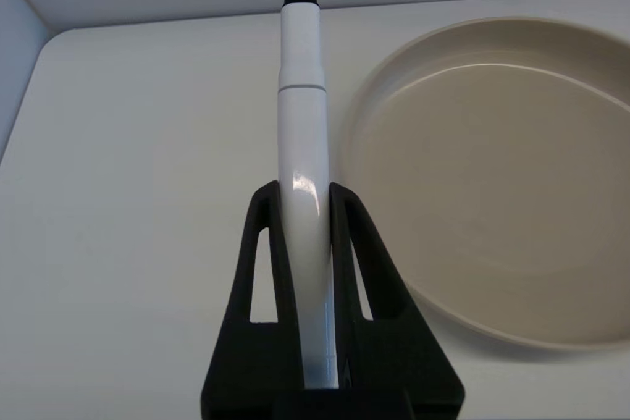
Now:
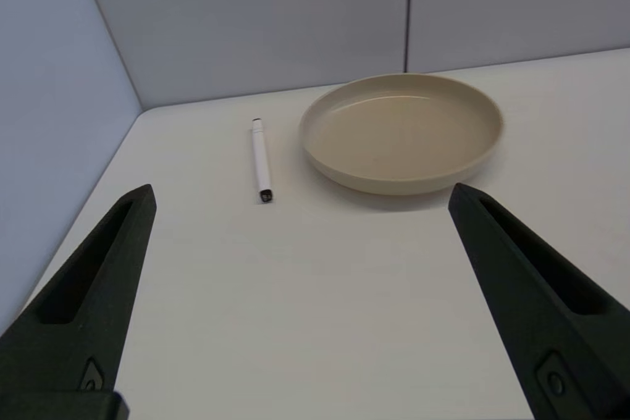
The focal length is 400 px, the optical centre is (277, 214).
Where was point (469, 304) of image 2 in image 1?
out of view
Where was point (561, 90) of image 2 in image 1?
out of view
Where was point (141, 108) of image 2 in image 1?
[46, 30]
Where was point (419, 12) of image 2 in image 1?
out of view
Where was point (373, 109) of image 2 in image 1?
[472, 91]
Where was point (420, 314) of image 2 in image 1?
out of view
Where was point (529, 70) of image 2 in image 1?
out of view
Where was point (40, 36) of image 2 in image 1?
out of view
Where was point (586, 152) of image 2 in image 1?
out of view
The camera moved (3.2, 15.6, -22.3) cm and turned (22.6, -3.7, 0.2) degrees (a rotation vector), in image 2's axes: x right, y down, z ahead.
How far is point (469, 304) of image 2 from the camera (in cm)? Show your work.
In image 1: out of view, so can't triangulate
Depth by eye ≈ 29.6 cm
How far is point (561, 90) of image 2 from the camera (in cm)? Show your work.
In image 1: out of view, so can't triangulate
Depth by eye ≈ 48.3 cm
